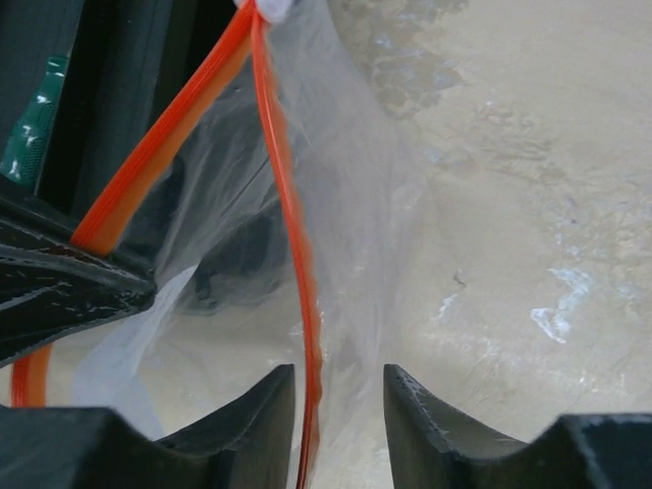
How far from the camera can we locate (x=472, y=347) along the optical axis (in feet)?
1.14

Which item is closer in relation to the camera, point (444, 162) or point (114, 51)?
point (114, 51)

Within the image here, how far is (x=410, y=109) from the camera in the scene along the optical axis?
41.0 centimetres

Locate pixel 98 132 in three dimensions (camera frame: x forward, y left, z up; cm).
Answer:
(26.7, 13.5, 6.6)

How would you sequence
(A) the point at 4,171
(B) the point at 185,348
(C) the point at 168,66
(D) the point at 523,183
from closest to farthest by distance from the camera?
(A) the point at 4,171 < (C) the point at 168,66 < (D) the point at 523,183 < (B) the point at 185,348

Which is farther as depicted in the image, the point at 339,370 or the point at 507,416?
the point at 339,370

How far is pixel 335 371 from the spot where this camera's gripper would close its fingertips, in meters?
0.23

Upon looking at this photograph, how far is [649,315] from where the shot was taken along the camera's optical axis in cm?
32.1

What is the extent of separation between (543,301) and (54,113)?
1.164 ft

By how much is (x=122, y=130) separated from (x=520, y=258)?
302mm

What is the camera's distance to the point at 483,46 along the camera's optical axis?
0.41 meters

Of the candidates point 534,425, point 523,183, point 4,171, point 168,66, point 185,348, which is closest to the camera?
point 4,171

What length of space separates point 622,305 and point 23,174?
40.5cm

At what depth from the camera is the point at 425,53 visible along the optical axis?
1.380ft

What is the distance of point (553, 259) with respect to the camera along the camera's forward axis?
348 mm

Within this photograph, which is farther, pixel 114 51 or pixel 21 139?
pixel 114 51

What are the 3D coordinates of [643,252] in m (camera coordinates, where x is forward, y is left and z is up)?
(0.332, -0.248, -0.006)

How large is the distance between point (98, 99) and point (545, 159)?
0.34 meters

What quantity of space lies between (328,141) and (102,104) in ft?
0.64

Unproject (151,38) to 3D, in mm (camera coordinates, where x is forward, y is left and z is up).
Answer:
(276, 107, 126)

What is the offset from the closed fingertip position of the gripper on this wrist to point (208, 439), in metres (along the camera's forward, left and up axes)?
(-0.069, 0.024, 0.004)

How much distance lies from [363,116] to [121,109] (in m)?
0.22

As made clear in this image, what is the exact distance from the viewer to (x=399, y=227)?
0.39m

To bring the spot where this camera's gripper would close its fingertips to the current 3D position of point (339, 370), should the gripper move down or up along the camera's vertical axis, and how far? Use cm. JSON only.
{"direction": "down", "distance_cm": 6.7}

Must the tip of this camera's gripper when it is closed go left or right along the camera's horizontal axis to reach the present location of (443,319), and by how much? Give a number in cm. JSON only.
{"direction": "right", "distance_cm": 9.2}

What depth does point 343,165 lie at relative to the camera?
40.6 centimetres

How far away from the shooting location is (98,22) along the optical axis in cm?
27.5
